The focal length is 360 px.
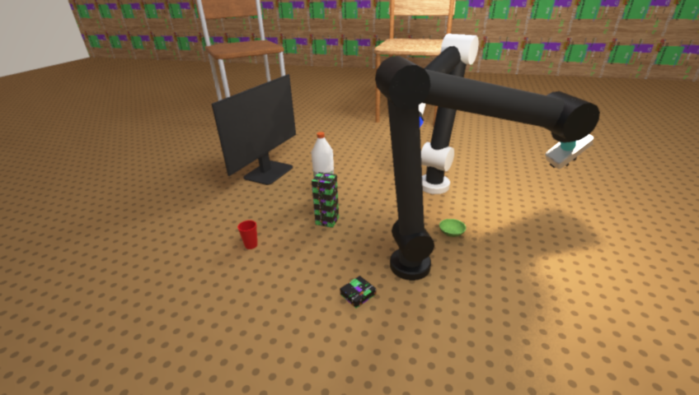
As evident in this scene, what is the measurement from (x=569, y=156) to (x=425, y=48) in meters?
1.354

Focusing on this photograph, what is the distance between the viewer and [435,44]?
7.393 ft

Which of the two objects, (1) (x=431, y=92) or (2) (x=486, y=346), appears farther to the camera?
(2) (x=486, y=346)

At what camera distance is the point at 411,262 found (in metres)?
1.166

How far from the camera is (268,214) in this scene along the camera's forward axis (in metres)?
1.525

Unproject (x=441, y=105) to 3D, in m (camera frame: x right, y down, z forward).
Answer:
(0.230, -0.230, 0.909)

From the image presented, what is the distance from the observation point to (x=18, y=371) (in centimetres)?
93.8

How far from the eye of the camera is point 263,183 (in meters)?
1.739

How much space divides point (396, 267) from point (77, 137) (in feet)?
7.633

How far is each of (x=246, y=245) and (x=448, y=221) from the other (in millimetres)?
763

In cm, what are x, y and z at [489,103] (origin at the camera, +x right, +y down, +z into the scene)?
(34.4, -23.3, 89.7)

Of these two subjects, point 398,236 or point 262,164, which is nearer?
point 398,236

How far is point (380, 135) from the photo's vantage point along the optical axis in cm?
223.2

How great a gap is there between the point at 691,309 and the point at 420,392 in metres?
0.848

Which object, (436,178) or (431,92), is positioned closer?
(431,92)

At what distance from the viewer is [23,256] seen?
4.380 feet

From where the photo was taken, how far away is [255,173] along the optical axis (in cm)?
182.6

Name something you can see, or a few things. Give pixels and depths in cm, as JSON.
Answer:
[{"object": "box", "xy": [326, 199], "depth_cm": 136.9}, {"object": "monitor", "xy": [256, 128], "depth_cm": 168.4}, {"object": "bowl", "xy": [452, 227], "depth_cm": 140.3}, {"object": "cup", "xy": [250, 234], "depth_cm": 129.2}]
